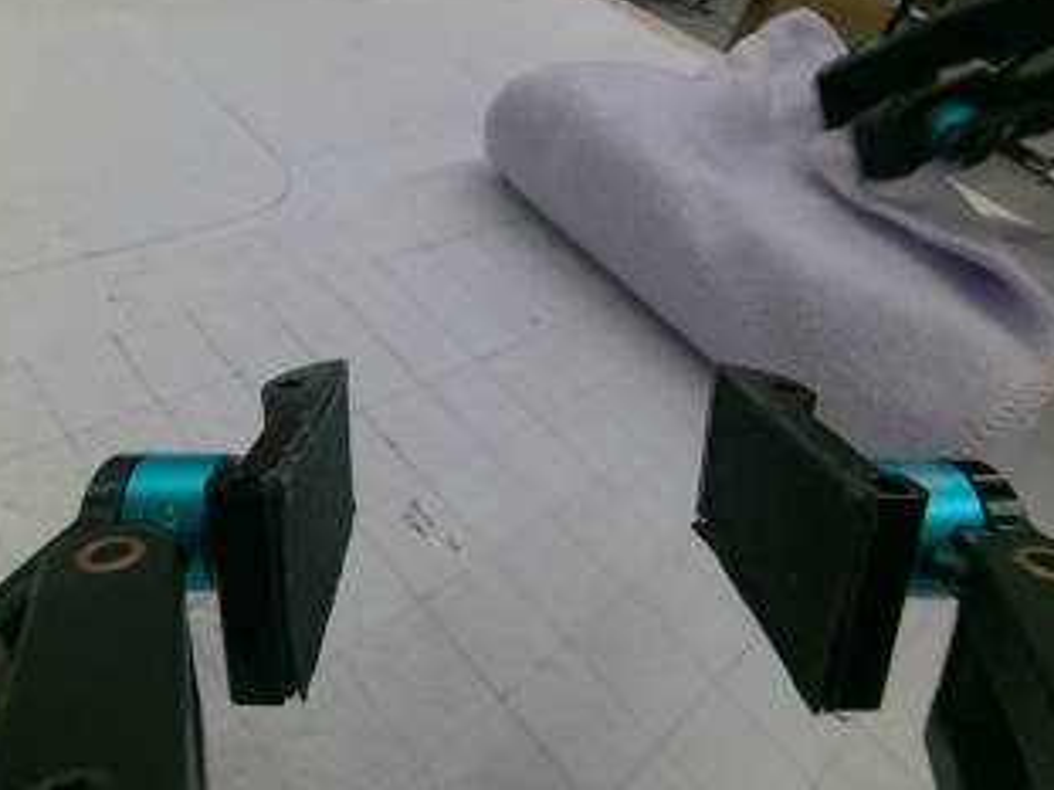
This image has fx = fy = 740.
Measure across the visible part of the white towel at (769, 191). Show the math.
Physical size ≈ 16.4 cm
Endpoints: (597, 65), (1048, 395)
Apparent size = √((1048 − 597)² + (395 − 65)²) = 559 px
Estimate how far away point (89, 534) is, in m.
0.071
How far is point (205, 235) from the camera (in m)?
0.213
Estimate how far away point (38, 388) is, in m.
0.161
